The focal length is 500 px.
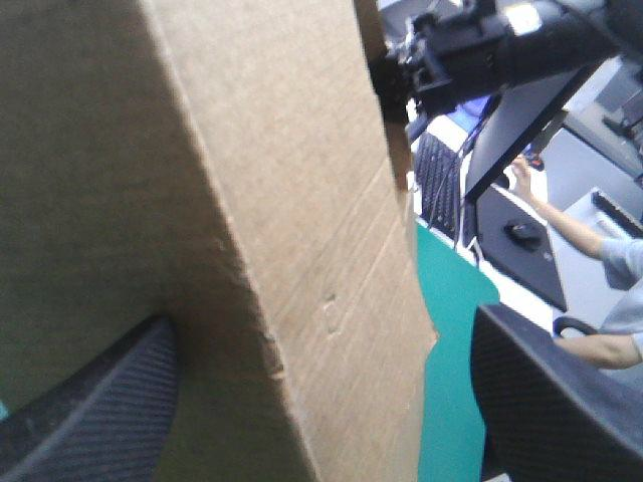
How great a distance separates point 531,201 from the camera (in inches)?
44.80

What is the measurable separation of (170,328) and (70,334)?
0.122ft

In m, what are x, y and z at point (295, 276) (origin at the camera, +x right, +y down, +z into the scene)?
(-0.006, 0.016, 0.131)

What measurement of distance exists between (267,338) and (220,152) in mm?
45

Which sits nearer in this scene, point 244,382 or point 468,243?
point 244,382

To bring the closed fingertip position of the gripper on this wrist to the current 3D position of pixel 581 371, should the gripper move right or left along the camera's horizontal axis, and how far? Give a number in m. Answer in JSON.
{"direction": "right", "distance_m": 0.044}

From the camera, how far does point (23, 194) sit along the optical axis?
11.6 centimetres

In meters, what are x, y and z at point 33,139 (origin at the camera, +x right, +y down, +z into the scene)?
(-0.061, -0.017, 0.108)

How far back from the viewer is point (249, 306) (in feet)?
0.367

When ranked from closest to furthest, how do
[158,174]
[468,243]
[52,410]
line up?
1. [52,410]
2. [158,174]
3. [468,243]

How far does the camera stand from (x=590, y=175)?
1.909m

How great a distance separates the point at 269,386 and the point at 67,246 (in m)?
0.059

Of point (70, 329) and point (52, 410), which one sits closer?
point (52, 410)

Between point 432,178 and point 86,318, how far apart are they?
86.2 centimetres

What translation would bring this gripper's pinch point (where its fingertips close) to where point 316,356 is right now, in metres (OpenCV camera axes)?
(-0.002, 0.008, 0.018)

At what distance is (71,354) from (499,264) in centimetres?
79.9

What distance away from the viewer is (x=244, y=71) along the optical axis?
11.7cm

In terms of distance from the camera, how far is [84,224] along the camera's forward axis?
0.375 ft

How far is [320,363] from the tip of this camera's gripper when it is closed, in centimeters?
2.3

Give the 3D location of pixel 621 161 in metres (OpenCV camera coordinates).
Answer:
(1.123, -0.205, 1.857)

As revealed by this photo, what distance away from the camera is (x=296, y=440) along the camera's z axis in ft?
0.416

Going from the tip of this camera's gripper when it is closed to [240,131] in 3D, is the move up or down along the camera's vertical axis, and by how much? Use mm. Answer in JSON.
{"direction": "up", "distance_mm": 51}

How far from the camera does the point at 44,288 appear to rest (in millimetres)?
128

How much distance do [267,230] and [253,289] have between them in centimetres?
1.6

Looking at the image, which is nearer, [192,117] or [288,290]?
[192,117]

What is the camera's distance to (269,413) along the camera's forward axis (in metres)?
0.124

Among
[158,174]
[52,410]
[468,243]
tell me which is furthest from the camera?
[468,243]
